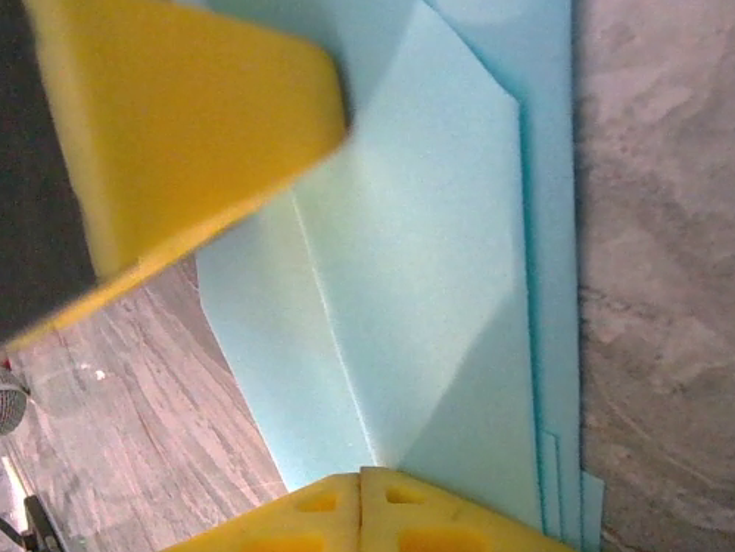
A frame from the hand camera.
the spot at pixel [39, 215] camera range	65 mm
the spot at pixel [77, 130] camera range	63 mm
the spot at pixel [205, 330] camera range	143 mm
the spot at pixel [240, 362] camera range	129 mm
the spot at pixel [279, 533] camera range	71 mm
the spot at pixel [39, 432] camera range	410 mm
